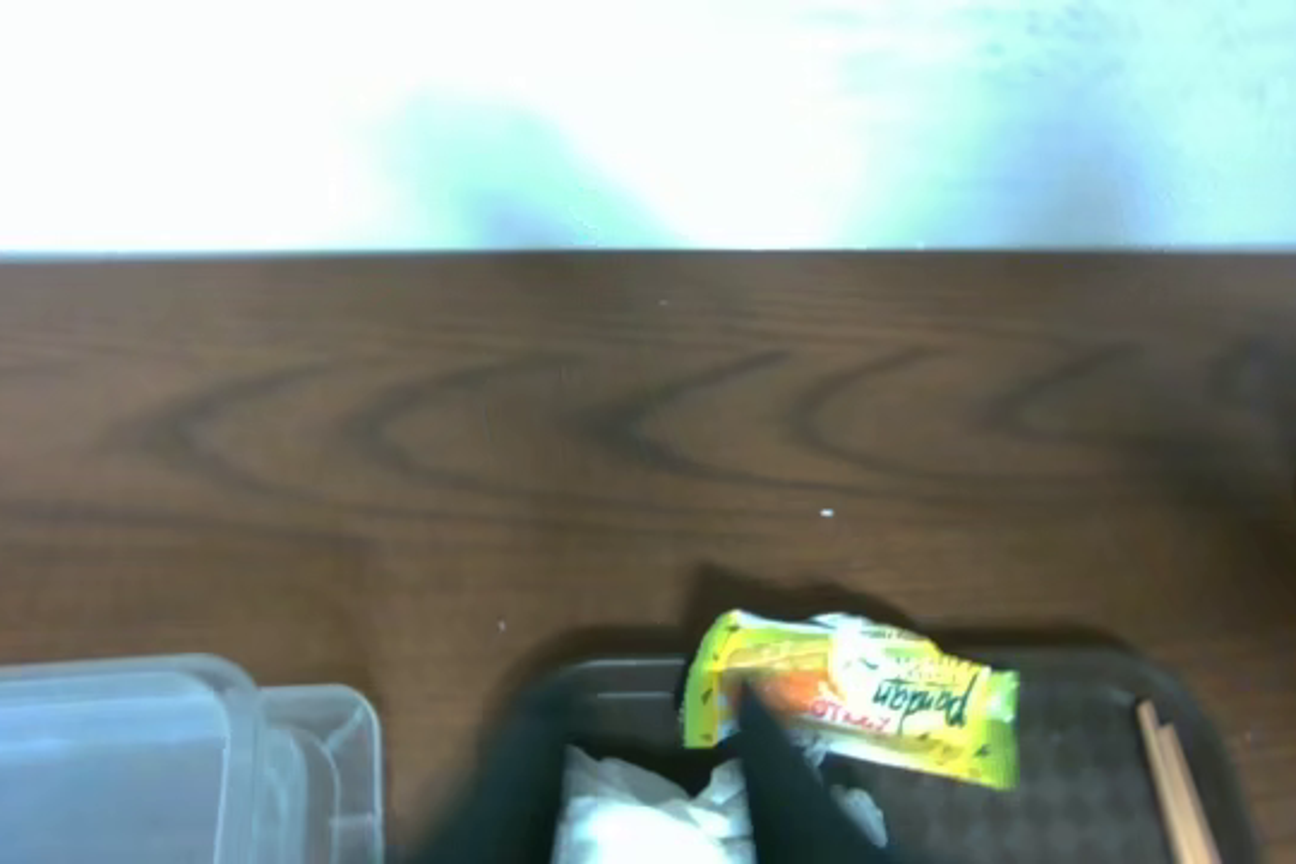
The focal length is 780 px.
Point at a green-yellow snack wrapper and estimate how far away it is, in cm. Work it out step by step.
Position in the image: (906, 706)
Edges: (690, 671), (1013, 714)
Span in pixels = √((1013 - 690)² + (714 - 671)²) = 326 px
Actual span ≈ 13.3 cm
Depth = focal length × actual span / span in pixels = 780 × 13.3 / 326 = 31.8 cm
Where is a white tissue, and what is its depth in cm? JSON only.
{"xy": [632, 824], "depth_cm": 25.6}
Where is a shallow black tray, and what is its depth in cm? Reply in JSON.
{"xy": [1076, 814], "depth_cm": 30.9}
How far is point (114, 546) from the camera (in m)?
0.32
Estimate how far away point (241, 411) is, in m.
0.35
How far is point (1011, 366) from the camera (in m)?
0.41
